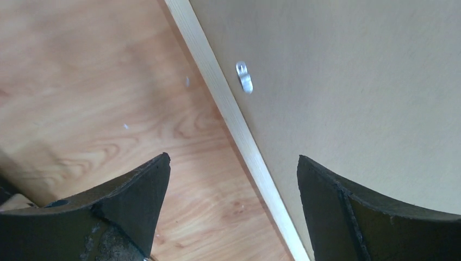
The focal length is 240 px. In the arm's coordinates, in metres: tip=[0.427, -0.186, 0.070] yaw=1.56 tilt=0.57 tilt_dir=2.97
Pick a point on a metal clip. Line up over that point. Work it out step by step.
Metal clip: pixel (241, 66)
Spot straight below the gripper: (225, 129)
Gap right in the image: about 0.011 m
Gap up in the image: about 0.054 m
Image right, in the arm's axes = (cos(yaw), sin(yaw)) = (cos(1.56), sin(1.56)) = (0.011, 1.000)
Image up, in the arm's axes = (-sin(yaw), cos(yaw)) = (-1.000, 0.011)
Move = gap right * image right + gap up * image up = 0.011 * (0.011, 1.000) + 0.054 * (-1.000, 0.011) = (-0.054, 0.012) m
Target = tip + move = (0.427, -0.186) + (-0.054, 0.012) = (0.373, -0.174) m
Length of the move = sqrt((-0.054)^2 + 0.012^2) = 0.055 m
Lined up already (within 0.02 m)? 0.055 >= 0.02, so no
